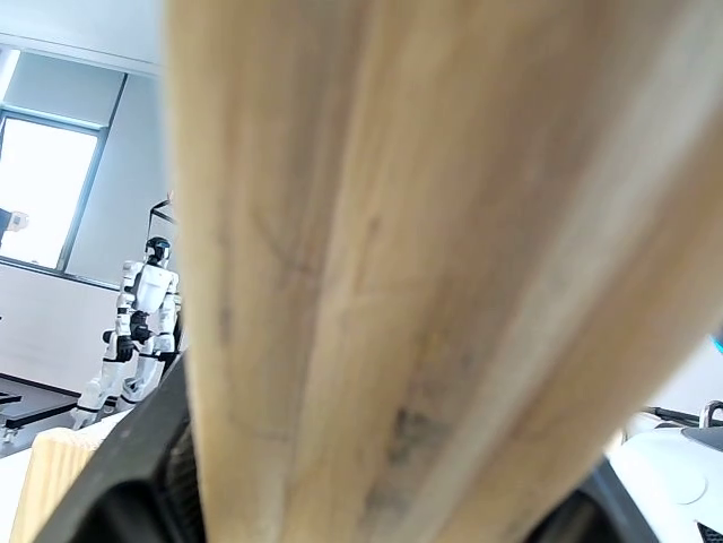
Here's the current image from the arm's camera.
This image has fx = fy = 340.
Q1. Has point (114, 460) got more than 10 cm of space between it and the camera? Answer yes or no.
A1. No

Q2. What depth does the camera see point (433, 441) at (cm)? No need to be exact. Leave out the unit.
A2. 7

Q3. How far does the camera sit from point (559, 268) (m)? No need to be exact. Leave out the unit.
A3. 0.07

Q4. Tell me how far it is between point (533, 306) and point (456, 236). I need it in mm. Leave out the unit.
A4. 20

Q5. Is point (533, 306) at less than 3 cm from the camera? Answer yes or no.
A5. No

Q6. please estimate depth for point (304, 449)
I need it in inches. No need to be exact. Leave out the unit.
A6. 3

